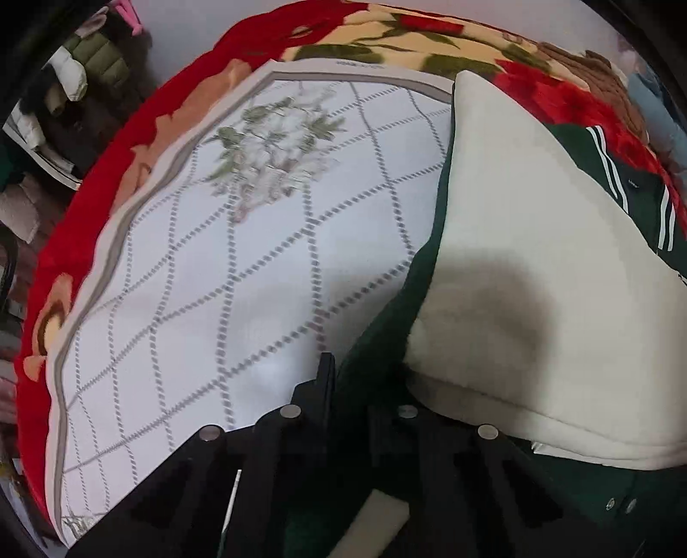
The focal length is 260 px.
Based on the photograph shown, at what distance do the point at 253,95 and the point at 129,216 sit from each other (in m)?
0.19

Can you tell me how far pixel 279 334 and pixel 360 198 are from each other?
0.10 m

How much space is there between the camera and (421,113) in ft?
0.65

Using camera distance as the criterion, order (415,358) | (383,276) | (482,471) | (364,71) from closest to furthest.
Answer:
(482,471)
(415,358)
(383,276)
(364,71)

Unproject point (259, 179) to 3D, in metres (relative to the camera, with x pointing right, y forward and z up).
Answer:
(-0.066, 0.178, 0.084)

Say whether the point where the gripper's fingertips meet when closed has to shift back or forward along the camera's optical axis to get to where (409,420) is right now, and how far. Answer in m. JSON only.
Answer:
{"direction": "back", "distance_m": 0.057}

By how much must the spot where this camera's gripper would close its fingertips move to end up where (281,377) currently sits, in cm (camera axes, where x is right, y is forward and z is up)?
(-3.5, 0.1, -1.1)

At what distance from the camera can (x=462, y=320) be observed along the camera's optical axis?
0.12 meters

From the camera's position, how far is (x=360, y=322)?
0.14m

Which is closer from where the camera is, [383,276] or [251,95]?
[383,276]

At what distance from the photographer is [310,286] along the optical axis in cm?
14.7

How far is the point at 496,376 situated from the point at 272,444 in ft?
0.33

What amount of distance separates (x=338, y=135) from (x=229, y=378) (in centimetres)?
19.6

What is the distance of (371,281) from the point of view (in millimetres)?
145

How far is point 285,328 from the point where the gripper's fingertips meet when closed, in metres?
0.04

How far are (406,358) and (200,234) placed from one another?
0.16 metres

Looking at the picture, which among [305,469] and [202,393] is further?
[202,393]

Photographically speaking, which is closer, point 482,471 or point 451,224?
point 482,471

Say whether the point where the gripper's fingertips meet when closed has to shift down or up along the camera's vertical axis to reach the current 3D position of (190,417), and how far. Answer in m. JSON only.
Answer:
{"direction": "down", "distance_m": 0.042}

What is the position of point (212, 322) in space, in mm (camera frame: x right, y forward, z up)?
(-82, 144, -19)

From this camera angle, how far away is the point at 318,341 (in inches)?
5.35

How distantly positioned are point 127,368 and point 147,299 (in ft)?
0.18

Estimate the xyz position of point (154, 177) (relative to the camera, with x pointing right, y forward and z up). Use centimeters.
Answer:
(-19.8, 19.7, 11.7)

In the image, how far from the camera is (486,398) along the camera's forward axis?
103 mm

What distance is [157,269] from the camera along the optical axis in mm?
160

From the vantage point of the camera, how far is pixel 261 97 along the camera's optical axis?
0.740 ft

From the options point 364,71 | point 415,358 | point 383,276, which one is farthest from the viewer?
point 364,71
